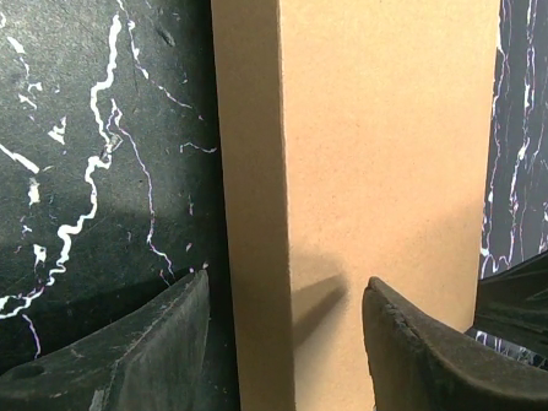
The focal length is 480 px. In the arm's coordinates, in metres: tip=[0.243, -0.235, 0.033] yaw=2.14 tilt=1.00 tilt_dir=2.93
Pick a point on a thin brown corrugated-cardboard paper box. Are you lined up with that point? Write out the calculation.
Thin brown corrugated-cardboard paper box: pixel (354, 33)
Going straight down, the gripper lands at: (281, 287)
Offset right in the picture ≈ 0.017 m
Offset up in the picture ≈ 0.075 m
Picture right, in the arm's axes = (cos(yaw), sin(yaw)) = (cos(2.14), sin(2.14)) = (-0.539, 0.842)
Picture up, in the arm's axes = (-sin(yaw), cos(yaw)) = (-0.842, -0.539)
Move = offset right · picture right + offset up · picture up = 0.017 · (-0.539, 0.842) + 0.075 · (-0.842, -0.539) = (-0.072, -0.026) m
New position = tip + move = (0.243, -0.235) + (-0.072, -0.026) = (0.171, -0.261) m
Length of the move = √((-0.072)² + (-0.026)²) = 0.077 m
Lined up (within 0.02 m)? 0.077 ≥ 0.02, so no
